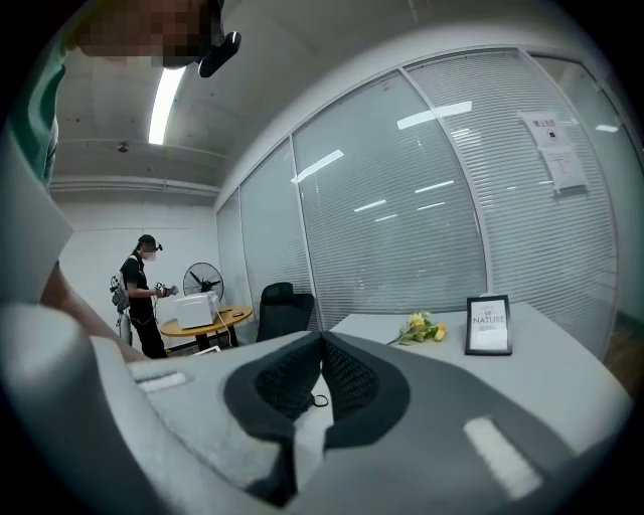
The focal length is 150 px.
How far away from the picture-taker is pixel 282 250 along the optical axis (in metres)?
1.39

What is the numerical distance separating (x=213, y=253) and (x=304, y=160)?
2.46m

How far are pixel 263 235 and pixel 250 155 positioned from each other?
1.22 meters

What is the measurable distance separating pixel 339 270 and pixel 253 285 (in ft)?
4.12

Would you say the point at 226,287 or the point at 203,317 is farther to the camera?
the point at 226,287

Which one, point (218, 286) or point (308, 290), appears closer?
point (308, 290)

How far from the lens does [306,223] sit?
47.09 inches

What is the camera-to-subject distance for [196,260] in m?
2.30

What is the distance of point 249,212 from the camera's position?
5.735ft

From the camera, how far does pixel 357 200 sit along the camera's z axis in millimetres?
925

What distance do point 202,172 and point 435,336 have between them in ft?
13.86

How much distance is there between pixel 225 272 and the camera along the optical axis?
238.0cm

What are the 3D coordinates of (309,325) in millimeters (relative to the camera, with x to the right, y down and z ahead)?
(-117, 582, 1229)

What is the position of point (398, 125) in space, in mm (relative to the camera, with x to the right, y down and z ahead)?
(471, -822, 708)

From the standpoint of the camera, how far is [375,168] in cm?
83.5

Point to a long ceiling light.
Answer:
(164,100)

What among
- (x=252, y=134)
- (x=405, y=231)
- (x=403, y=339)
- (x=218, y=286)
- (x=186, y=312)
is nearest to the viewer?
(x=403, y=339)

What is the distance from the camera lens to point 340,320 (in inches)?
41.78
